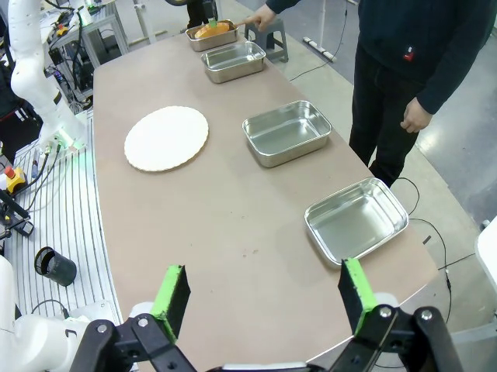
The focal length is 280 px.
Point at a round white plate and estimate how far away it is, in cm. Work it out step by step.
Position in the image: (168, 137)
Opposite edges: (126, 158), (205, 119)
Size in pixels = √((205 - 126)² + (158 - 119)²) = 88 px
Physical size ≈ 22.3 cm
Depth = focal length × physical size / size in pixels = 280 × 22.3 / 88 = 71.0 cm
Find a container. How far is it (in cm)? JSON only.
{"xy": [282, 135], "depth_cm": 66.2}
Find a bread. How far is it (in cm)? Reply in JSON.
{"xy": [207, 31], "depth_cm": 91.6}
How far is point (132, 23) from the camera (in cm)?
272.3
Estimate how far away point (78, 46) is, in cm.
167.3
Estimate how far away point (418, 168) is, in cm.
162.6
